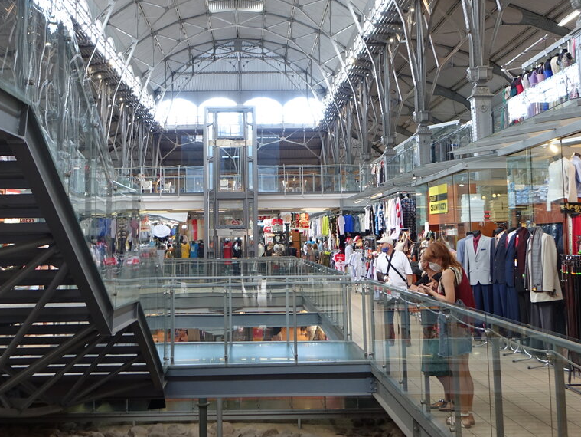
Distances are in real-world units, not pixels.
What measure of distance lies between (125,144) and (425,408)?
3003cm

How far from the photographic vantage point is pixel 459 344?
5.44m

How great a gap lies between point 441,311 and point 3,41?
3880 millimetres

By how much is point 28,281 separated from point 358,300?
4845 millimetres

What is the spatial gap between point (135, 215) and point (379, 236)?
13.6 metres

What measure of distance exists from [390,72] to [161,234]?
9.86m

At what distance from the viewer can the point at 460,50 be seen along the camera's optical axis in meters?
29.7

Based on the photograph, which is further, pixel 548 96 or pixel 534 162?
pixel 548 96

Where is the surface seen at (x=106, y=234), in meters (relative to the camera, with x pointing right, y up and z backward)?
(-1.62, -0.14, -6.24)

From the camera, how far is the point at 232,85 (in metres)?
46.8

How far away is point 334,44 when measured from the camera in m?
29.7

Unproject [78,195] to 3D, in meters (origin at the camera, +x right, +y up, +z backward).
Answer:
(-1.60, 0.18, -5.36)

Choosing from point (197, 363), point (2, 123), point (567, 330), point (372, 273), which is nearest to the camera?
point (2, 123)

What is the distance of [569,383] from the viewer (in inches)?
146

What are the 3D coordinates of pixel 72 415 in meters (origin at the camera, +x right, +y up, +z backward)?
(-4.19, -3.76, -13.83)

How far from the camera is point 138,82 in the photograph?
3465cm

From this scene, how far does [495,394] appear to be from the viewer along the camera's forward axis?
15.3 ft

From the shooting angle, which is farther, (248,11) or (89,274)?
(248,11)

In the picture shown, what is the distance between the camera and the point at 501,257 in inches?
372

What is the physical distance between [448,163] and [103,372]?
792 centimetres

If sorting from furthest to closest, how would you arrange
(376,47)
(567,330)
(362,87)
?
1. (362,87)
2. (376,47)
3. (567,330)

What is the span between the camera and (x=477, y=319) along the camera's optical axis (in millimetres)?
5021

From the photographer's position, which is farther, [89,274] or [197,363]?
[197,363]
